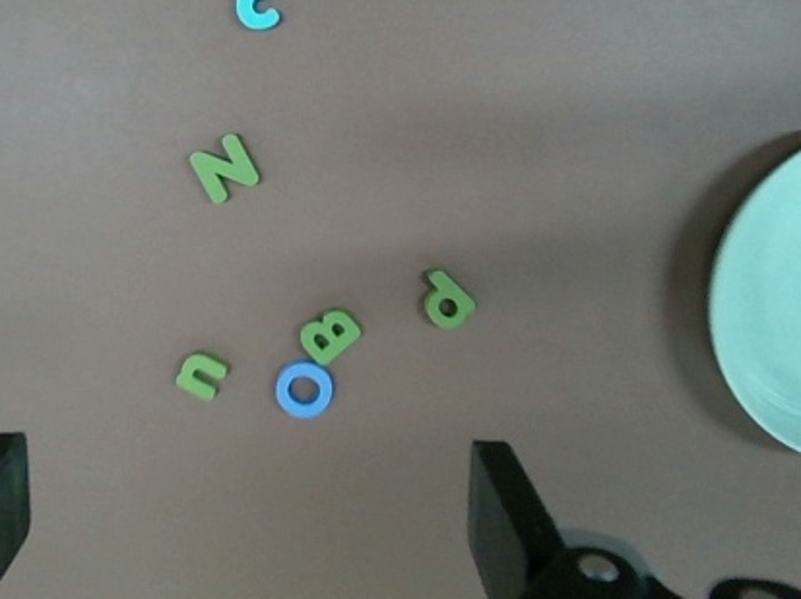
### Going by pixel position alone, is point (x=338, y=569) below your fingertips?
Yes.

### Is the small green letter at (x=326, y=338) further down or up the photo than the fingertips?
In the photo, the small green letter at (x=326, y=338) appears further up.

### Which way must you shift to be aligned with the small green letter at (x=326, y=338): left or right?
Confirmed: right.

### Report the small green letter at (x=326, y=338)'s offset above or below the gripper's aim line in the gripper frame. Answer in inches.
Move the gripper 1.8 inches down.

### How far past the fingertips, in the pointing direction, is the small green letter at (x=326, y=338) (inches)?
It's 10.4 inches.

